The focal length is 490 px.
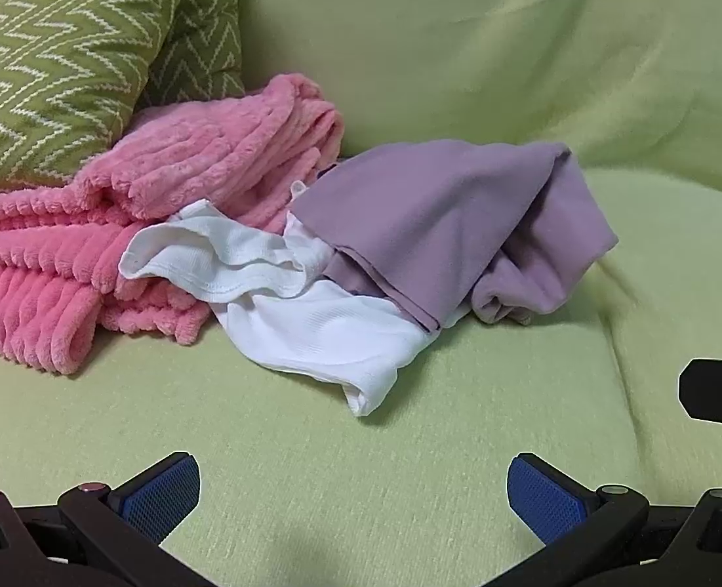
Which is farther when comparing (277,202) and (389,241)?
(277,202)

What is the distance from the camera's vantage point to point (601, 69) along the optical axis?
1.743ft

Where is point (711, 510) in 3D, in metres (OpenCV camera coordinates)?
(0.071, 0.041, 0.073)

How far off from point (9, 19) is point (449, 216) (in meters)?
0.505

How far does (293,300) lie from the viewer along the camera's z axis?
0.967 ft

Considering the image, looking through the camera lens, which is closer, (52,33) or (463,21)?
(52,33)

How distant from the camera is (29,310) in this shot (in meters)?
0.288

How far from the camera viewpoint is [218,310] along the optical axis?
30.6cm

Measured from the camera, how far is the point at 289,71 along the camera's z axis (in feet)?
2.116

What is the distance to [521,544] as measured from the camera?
180 millimetres

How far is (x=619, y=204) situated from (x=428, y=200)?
302mm

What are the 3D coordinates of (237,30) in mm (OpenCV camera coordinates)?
(-160, -352, 570)

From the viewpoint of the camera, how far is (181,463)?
119 mm

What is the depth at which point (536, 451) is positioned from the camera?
0.737 feet

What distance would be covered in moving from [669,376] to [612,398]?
0.183 ft

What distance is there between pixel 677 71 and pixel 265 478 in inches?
25.03

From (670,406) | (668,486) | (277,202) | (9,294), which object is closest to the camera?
(668,486)

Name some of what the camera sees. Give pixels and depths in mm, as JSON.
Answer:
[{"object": "zigzag cushion", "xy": [47, 67], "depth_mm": 339}, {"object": "lilac garment", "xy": [441, 231], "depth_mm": 290}, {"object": "white garment", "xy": [329, 329], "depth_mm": 270}, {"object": "thick pink fleece", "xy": [27, 283], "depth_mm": 298}, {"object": "sofa", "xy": [486, 460], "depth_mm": 221}]
